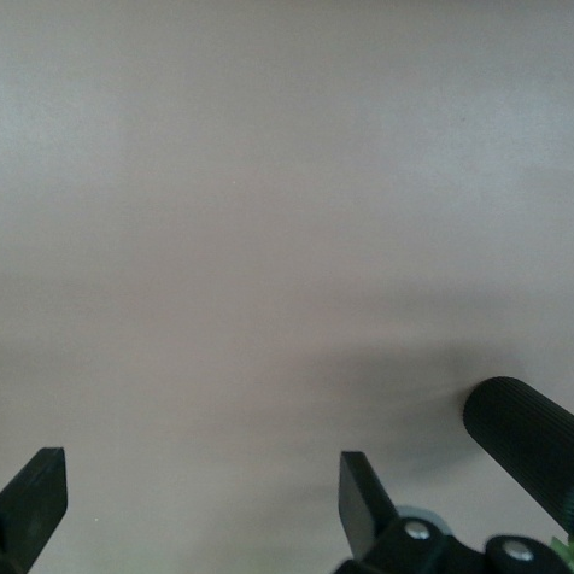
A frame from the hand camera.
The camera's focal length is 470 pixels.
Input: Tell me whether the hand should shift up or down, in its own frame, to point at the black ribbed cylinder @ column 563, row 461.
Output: down
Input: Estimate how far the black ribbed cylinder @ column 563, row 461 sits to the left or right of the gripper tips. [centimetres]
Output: 31.6 cm right
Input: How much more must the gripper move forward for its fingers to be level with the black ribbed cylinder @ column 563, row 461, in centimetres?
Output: 24.9 cm
